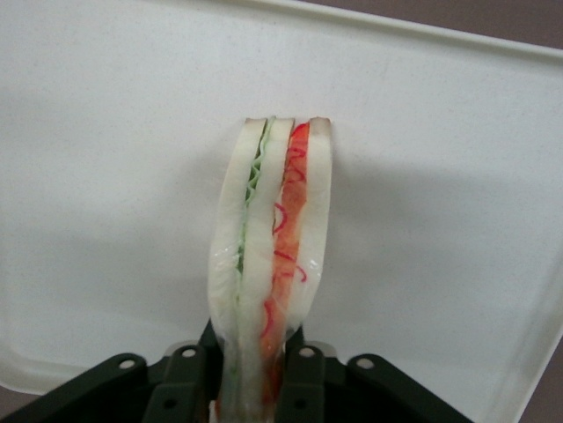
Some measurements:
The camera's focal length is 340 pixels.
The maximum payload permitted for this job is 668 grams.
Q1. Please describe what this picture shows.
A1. A black gripper holds a wrapped sandwich with green and reddish-orange fillings above a white tray.

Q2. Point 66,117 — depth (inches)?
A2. About 7.5 inches.

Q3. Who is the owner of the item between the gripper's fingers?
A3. The photo does not show who owns it, so I cannot tell.

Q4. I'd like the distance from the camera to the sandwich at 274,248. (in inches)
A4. About 5.2 inches.

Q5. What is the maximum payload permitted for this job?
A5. 668 grams

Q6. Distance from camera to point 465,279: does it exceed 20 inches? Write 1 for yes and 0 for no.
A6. 0

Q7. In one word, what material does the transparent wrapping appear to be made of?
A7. Plastic

